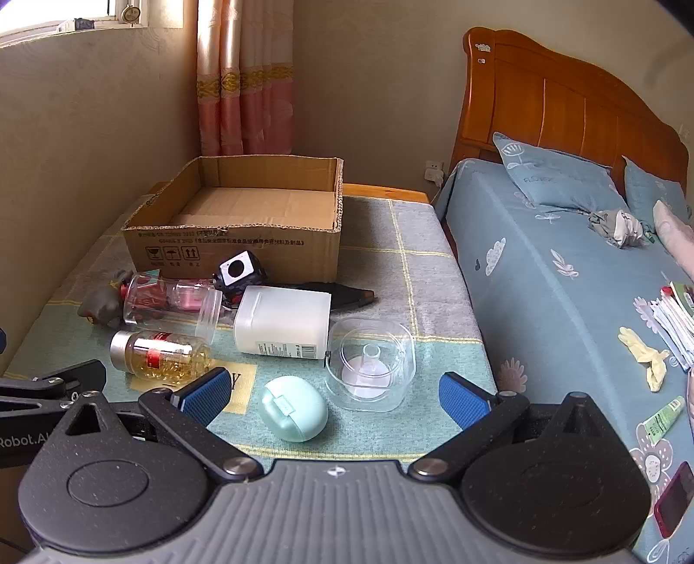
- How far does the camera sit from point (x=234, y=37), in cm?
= 53.7
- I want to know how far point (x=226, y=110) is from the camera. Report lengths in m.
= 0.664
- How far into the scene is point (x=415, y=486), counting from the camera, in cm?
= 5.1
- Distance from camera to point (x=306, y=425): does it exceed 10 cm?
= Yes
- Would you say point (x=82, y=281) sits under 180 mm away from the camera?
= No
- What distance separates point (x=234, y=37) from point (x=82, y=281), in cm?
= 62.3
